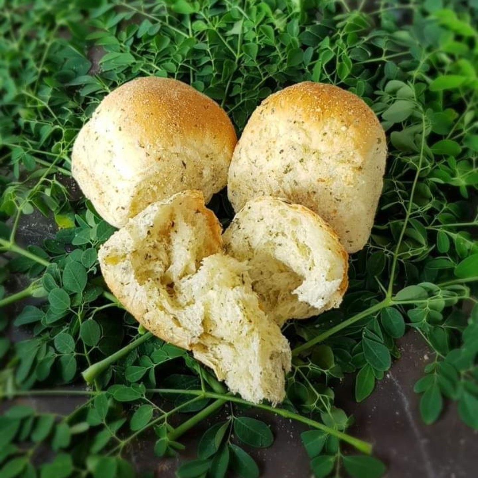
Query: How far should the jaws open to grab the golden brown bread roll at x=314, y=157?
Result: 6.7 cm
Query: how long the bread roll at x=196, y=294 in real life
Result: 9.9 cm
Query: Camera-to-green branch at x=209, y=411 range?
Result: 36.4 cm
